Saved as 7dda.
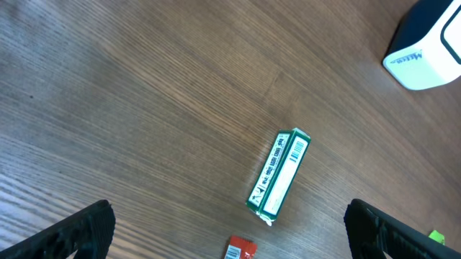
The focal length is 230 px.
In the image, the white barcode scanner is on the right.
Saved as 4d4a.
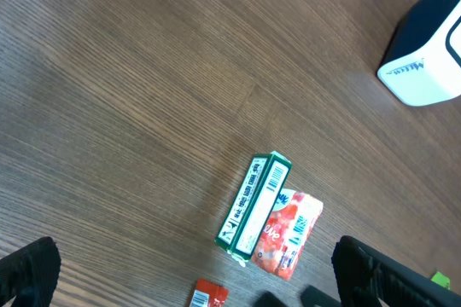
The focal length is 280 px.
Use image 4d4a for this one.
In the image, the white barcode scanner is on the right.
